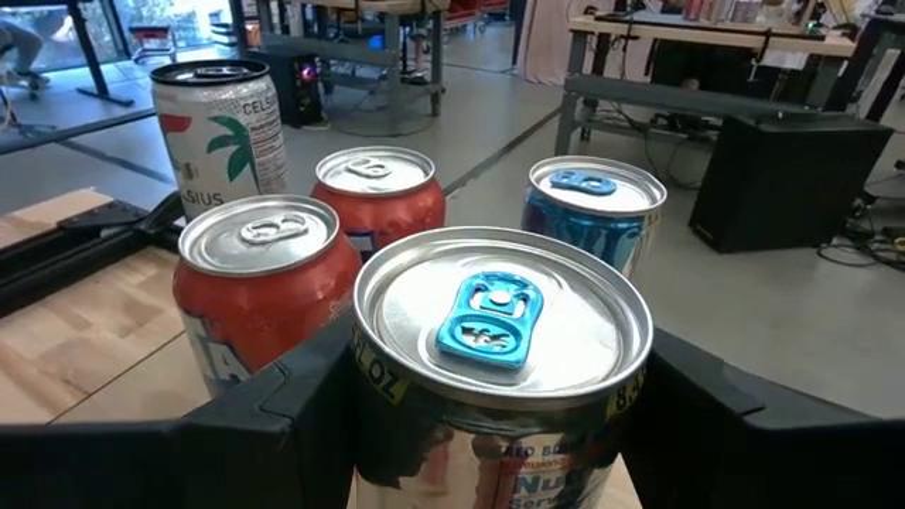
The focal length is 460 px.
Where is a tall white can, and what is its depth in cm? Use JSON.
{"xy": [219, 120], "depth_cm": 21.2}
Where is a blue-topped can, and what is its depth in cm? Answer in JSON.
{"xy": [594, 205], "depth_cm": 16.2}
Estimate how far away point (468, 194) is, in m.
2.486
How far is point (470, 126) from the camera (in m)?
3.443
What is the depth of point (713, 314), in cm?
168.7
